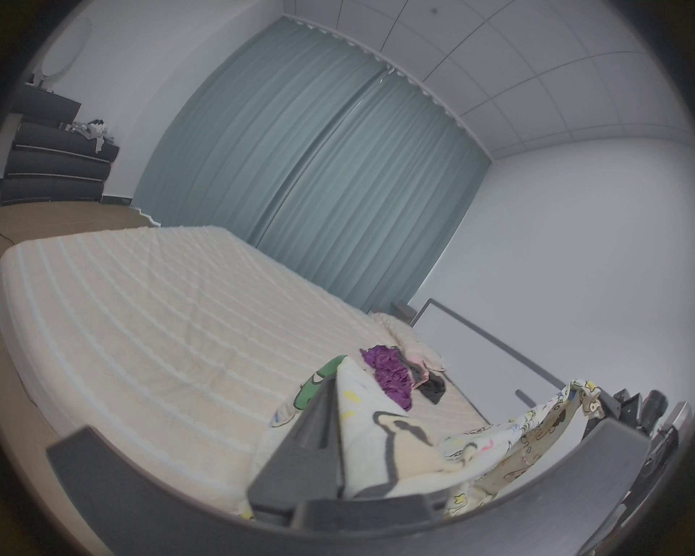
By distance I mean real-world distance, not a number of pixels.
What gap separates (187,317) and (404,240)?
188.1 cm

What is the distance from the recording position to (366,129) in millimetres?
1549

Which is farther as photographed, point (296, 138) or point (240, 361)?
point (296, 138)

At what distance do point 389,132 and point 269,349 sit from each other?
2121mm

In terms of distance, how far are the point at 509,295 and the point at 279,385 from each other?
1.531 m

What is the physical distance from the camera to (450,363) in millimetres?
1230

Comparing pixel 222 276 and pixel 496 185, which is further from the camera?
pixel 496 185

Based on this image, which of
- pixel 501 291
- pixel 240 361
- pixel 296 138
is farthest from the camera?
pixel 296 138

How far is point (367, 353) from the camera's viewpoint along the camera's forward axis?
82.6cm

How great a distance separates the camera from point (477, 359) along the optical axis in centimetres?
106.3

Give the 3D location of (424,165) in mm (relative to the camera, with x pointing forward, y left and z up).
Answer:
(1751, -843, 1206)

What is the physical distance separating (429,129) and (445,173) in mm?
539

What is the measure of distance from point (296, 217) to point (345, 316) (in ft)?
3.285

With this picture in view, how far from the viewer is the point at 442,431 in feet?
1.828

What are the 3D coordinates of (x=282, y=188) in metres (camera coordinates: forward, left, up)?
(1.546, 0.573, 0.805)

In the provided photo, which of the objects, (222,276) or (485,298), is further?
(485,298)

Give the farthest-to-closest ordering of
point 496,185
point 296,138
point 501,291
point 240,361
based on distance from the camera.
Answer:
point 496,185 → point 296,138 → point 501,291 → point 240,361

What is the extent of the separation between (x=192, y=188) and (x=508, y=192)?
315.2 centimetres

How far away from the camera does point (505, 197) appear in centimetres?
149.8

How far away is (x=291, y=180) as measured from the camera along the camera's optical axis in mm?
1543

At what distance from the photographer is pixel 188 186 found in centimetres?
133.6

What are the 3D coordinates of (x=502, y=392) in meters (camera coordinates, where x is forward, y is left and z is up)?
(0.795, -0.920, -0.676)

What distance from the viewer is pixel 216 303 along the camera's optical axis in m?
0.523
